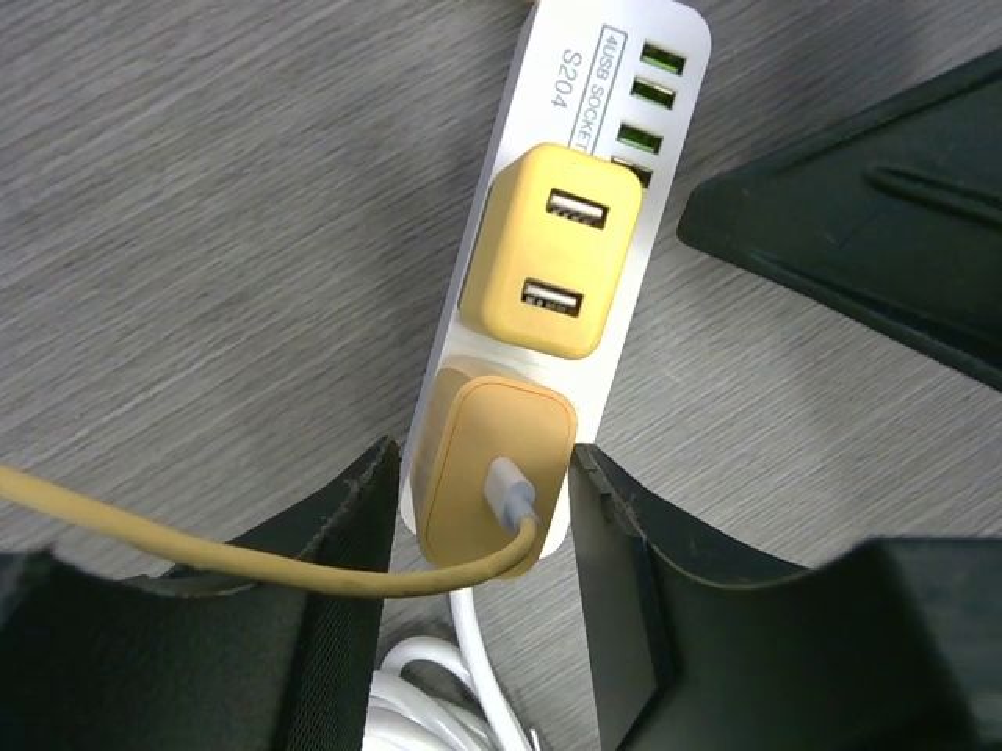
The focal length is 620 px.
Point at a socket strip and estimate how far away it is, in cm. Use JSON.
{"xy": [600, 66], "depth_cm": 16.0}
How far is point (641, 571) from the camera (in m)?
0.083
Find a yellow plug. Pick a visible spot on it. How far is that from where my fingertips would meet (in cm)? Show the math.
Where the fingertips would meet: pixel (488, 454), depth: about 14.9 cm
Yellow plug: pixel (561, 212), depth: about 12.0 cm
Forward = object depth - fingertip depth = 12.0 - 14.9 = -2.9 cm
Right of the fingertips: about 1.5 cm
Down from the fingertips: about -5.1 cm
Distance = sqrt(forward^2 + right^2 + down^2) = sqrt((-2.9)^2 + 1.5^2 + (-5.1)^2) = 6.1 cm
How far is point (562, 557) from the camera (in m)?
0.211
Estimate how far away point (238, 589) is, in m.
0.062
